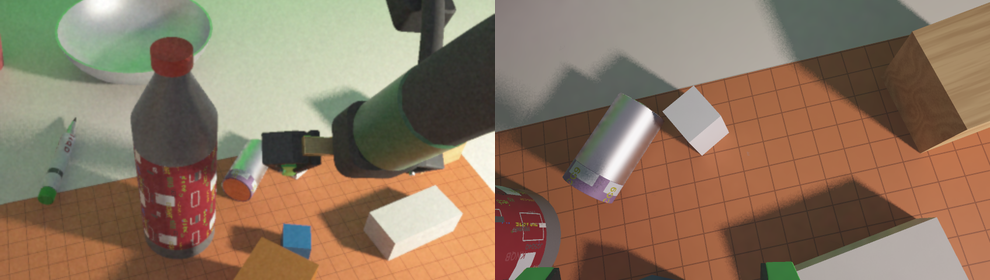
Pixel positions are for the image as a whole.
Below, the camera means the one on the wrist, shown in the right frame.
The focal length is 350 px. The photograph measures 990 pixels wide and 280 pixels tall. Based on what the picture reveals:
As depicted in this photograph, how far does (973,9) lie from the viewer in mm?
181

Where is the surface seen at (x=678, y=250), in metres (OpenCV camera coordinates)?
(-0.040, 0.068, 0.220)

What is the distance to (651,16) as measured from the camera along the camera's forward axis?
26.2cm

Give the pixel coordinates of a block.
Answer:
(696, 120)

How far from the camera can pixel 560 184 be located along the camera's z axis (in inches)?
9.31

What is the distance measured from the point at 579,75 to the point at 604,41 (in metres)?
0.031

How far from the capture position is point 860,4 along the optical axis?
0.249 metres

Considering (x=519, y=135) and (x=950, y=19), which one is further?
(x=519, y=135)

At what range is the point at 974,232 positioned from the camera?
0.679ft

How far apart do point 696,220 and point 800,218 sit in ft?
0.213

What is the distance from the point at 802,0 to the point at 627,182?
176mm

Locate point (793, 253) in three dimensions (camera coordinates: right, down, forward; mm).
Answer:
(31, 68, 213)

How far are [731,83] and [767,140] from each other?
47mm

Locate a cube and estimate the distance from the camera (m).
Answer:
(944,78), 0.173 m

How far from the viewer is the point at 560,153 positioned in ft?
0.794

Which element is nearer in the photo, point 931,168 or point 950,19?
point 950,19

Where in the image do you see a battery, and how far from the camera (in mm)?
(613, 149), 206 mm

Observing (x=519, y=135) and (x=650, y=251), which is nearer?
(x=650, y=251)

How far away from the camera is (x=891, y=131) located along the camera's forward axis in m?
0.225

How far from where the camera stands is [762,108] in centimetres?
23.7
